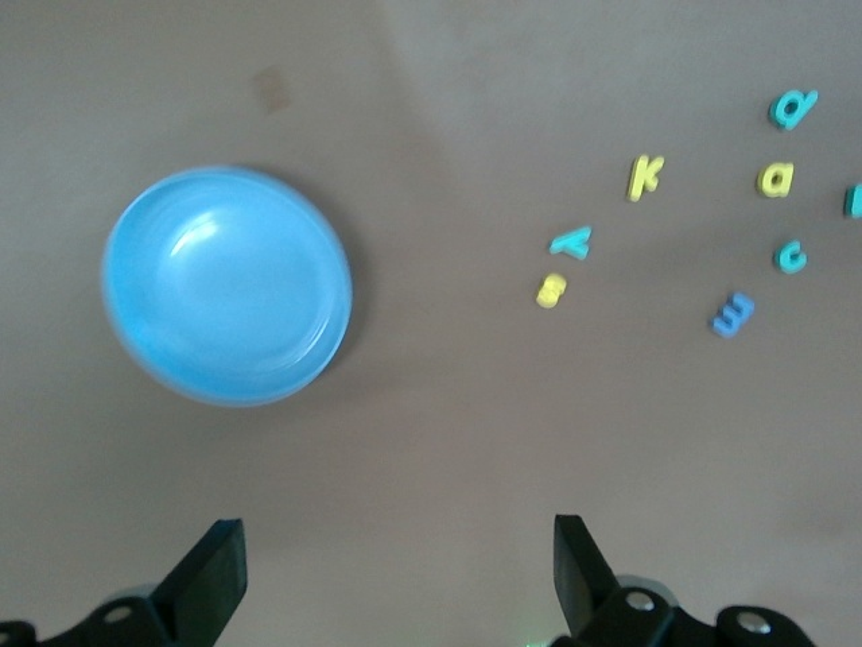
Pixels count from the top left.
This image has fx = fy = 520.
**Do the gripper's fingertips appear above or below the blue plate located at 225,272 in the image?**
In the image, the gripper's fingertips are below the blue plate located at 225,272.

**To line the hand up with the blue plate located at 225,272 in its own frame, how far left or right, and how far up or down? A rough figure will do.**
The gripper should go 17 cm to the left and 9 cm up.

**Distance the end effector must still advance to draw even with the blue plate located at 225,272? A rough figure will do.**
That'd be 29 cm.

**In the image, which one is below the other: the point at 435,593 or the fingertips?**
The point at 435,593 appears below the fingertips in the image.

